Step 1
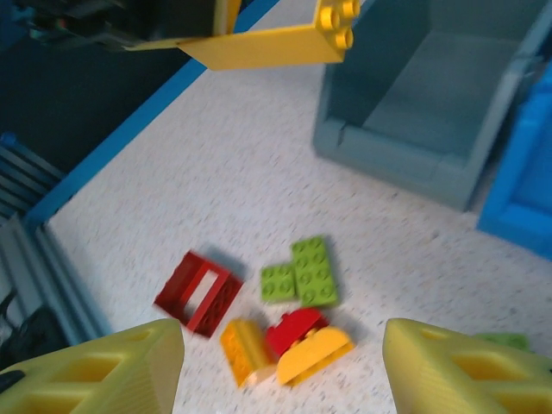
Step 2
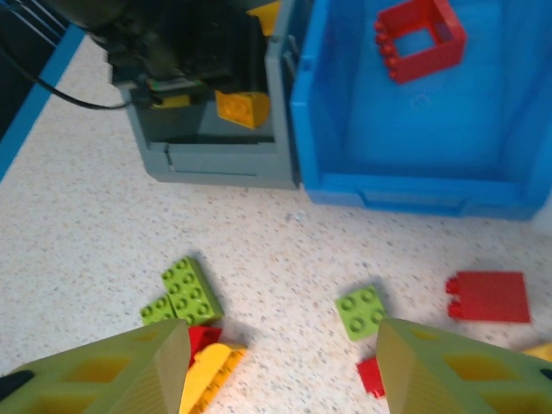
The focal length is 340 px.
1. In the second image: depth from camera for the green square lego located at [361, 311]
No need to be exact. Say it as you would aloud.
ten inches
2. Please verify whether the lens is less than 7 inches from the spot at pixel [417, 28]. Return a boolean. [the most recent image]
false
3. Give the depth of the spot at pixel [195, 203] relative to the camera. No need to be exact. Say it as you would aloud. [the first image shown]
sixteen inches
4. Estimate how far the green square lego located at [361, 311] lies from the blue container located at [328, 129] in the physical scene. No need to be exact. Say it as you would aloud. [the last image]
five inches
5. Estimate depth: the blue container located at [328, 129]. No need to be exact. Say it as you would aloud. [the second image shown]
ten inches
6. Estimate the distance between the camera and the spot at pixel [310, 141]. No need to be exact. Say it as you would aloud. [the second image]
nine inches
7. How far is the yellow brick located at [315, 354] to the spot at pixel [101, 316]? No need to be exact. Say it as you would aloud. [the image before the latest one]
ten inches
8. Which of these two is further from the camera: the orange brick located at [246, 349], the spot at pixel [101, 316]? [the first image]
the spot at pixel [101, 316]
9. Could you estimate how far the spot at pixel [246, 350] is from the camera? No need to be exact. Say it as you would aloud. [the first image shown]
eleven inches
